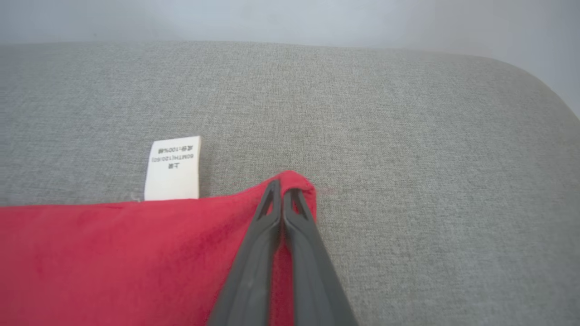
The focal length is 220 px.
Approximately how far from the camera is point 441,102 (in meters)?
0.170

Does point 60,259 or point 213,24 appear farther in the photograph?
point 213,24

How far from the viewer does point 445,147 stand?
146 millimetres

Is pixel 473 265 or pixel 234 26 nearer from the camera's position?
pixel 473 265

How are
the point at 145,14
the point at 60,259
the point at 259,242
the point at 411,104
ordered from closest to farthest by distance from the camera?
1. the point at 259,242
2. the point at 60,259
3. the point at 411,104
4. the point at 145,14

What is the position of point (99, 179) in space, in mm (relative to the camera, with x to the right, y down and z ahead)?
(-110, 0, 124)

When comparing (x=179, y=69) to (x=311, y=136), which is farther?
(x=179, y=69)

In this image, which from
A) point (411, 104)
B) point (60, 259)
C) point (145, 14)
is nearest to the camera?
point (60, 259)

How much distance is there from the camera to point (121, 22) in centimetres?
30.7

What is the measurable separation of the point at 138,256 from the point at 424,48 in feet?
1.452

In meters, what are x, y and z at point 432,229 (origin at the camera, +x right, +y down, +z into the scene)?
(0.077, 0.027, 0.117)

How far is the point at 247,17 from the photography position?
1.001 feet

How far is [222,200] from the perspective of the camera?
11.7cm

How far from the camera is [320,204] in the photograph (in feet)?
0.397

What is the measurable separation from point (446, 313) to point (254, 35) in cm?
38.0

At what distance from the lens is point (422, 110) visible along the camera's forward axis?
16.3 centimetres

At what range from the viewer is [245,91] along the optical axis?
0.167 m

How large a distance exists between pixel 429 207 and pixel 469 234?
0.96 inches

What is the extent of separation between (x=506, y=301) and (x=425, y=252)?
0.044 metres

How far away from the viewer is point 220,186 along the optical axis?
125 mm

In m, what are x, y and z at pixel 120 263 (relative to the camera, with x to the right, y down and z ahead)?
(-0.081, 0.040, 0.102)

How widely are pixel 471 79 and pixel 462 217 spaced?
0.480ft

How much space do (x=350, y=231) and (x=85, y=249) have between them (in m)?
0.133
